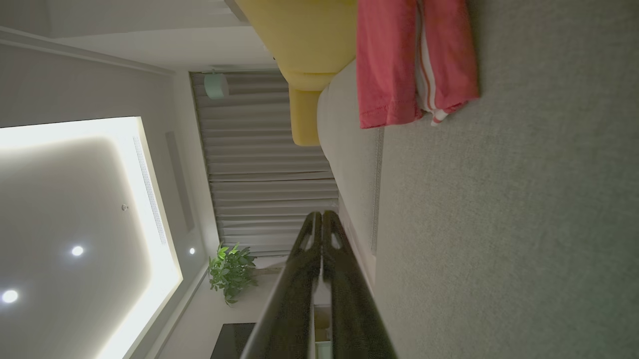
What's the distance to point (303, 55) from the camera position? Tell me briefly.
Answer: 0.95 meters, roughly.
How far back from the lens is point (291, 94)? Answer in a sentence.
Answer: It's roughly 2.67 meters from the lens.
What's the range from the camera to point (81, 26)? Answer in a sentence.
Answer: Its depth is about 1.46 meters.
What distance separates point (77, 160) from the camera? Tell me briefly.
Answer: Approximately 1.93 meters.
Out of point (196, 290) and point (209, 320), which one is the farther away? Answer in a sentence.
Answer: It would be point (196, 290).
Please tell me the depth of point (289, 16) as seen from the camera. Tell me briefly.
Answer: Roughly 0.54 meters from the viewpoint.
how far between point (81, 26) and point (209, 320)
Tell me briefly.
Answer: Around 3.07 meters, point to point.
